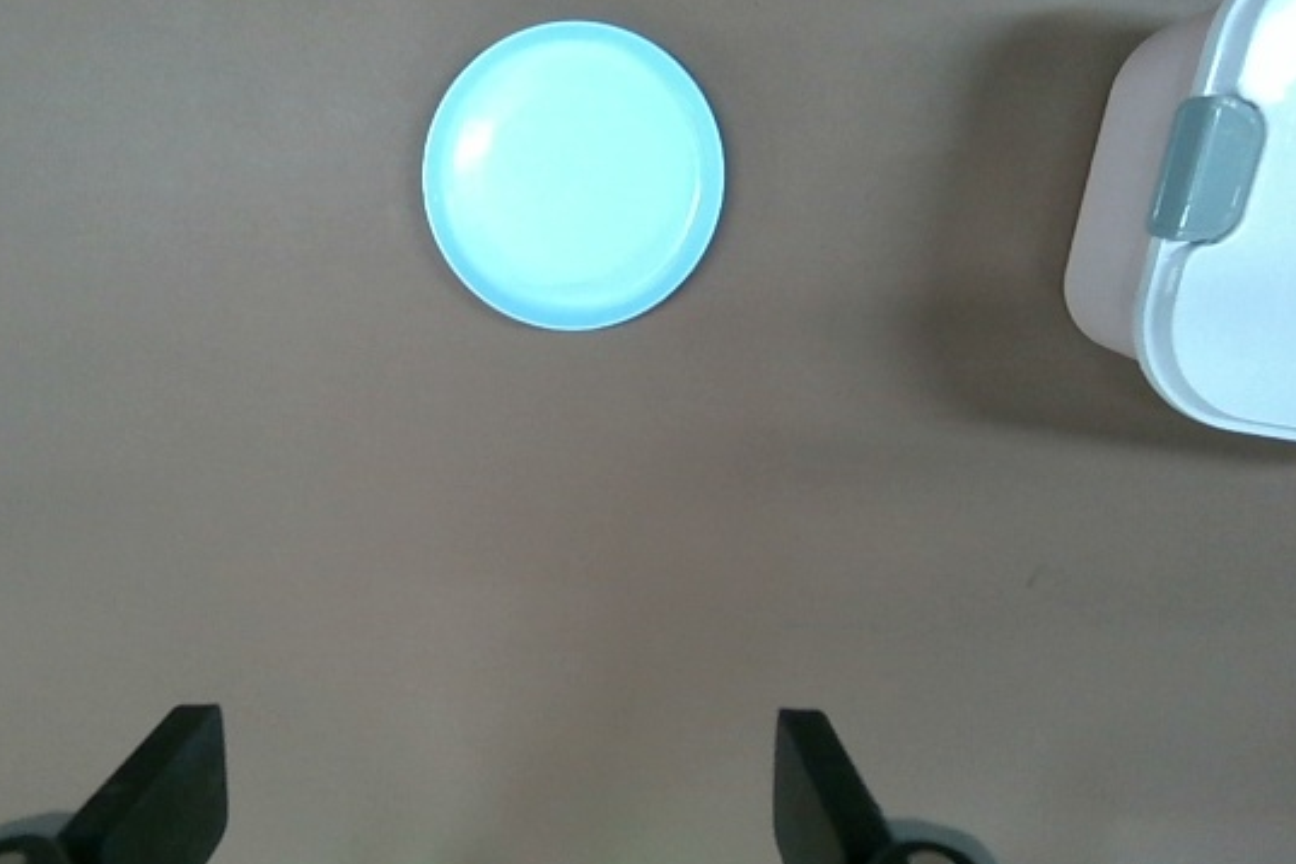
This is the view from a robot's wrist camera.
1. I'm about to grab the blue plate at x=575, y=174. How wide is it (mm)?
187 millimetres.
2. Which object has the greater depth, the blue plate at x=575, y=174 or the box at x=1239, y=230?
The blue plate.
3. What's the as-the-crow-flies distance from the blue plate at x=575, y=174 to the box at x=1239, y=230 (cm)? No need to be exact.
35 centimetres.
